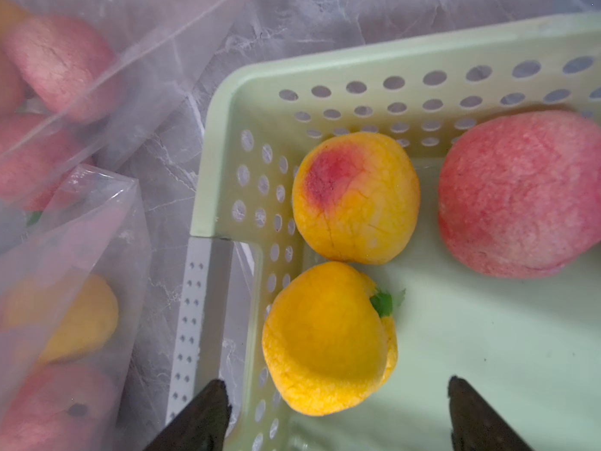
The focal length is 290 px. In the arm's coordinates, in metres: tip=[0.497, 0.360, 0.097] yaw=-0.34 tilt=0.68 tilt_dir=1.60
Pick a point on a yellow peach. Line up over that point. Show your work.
Yellow peach: at (329, 341)
Going straight down, the gripper lands at: (354, 375)
Gap right in the image: about -0.010 m
Gap up in the image: about 0.012 m
Image right, in the arm's axes = (cos(yaw), sin(yaw)) = (cos(-0.34), sin(-0.34)) = (0.943, -0.333)
Image up, in the arm's axes = (-sin(yaw), cos(yaw)) = (0.333, 0.943)
Move = gap right * image right + gap up * image up = -0.010 * (0.943, -0.333) + 0.012 * (0.333, 0.943) = (-0.005, 0.015) m
New position = tip + move = (0.497, 0.360) + (-0.005, 0.015) = (0.492, 0.375) m
Length of the move = sqrt((-0.005)^2 + 0.015^2) = 0.016 m
Lined up to begin with (within 0.02 m)? 0.016 < 0.02, so yes
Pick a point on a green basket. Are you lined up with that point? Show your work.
Green basket: at (424, 46)
Going straight down, the gripper lands at: (354, 375)
Gap right in the image: about 0.031 m
Gap up in the image: about 0.108 m
Image right, in the arm's axes = (cos(yaw), sin(yaw)) = (cos(-0.34), sin(-0.34)) = (0.943, -0.333)
Image up, in the arm's axes = (-sin(yaw), cos(yaw)) = (0.333, 0.943)
Move = gap right * image right + gap up * image up = 0.031 * (0.943, -0.333) + 0.108 * (0.333, 0.943) = (0.065, 0.092) m
New position = tip + move = (0.497, 0.360) + (0.065, 0.092) = (0.562, 0.452) m
Length of the move = sqrt(0.065^2 + 0.092^2) = 0.113 m
Lined up (within 0.02 m)? 0.113 >= 0.02, so no
